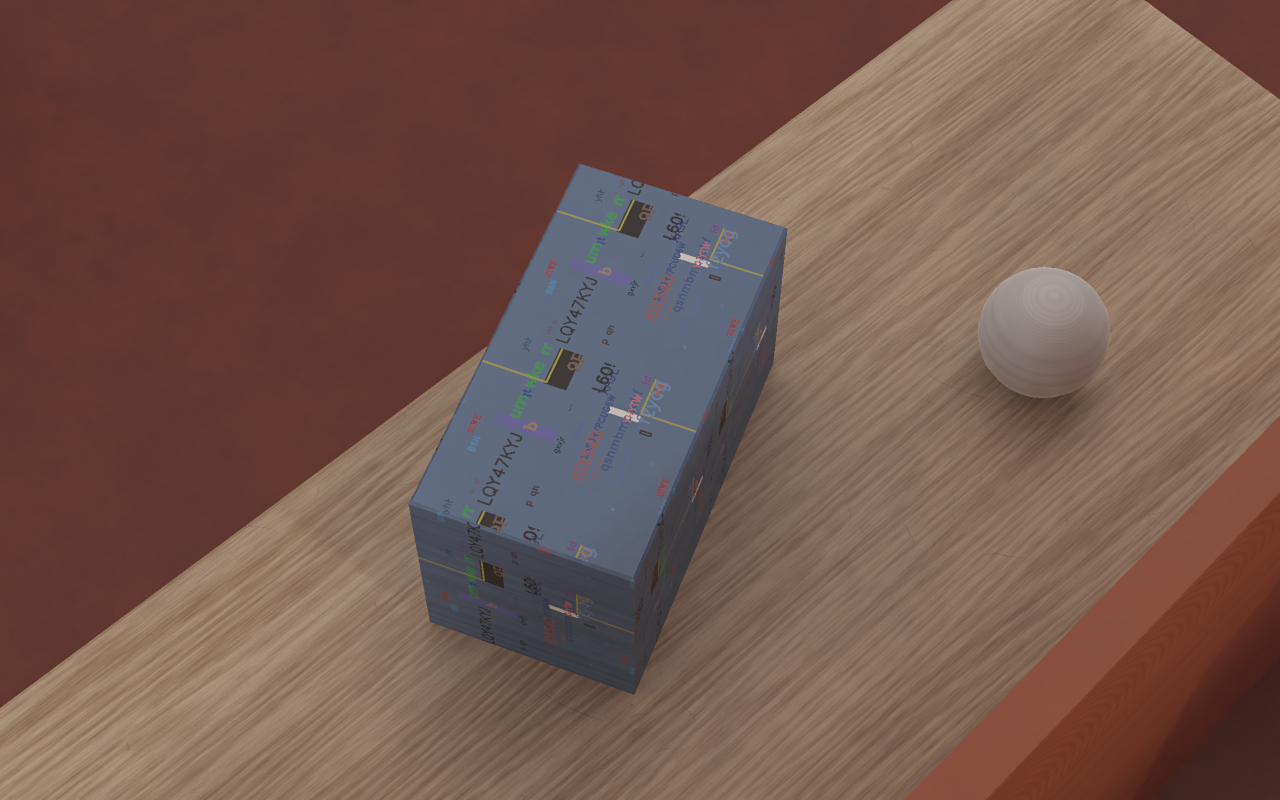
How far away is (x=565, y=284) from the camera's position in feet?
2.00

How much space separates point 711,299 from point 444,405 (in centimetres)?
10.9

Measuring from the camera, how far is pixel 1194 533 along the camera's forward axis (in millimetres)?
402

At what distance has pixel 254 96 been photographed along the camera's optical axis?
1744 mm

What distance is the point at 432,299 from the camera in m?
1.64

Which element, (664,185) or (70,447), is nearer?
(70,447)

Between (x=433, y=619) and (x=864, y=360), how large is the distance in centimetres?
15.9

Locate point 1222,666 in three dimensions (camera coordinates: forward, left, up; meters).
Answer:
(0.525, -0.141, -0.064)

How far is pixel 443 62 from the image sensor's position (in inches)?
69.43

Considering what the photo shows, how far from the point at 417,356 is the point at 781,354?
956mm

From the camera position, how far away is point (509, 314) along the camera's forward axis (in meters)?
0.60

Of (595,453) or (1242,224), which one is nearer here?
(595,453)

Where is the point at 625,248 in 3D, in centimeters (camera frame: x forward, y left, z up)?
(61.5, 0.4, 4.3)

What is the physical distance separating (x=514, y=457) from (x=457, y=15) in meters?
1.26

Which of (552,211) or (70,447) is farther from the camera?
(552,211)

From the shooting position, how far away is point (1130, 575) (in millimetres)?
397

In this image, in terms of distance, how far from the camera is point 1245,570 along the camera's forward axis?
0.44 meters

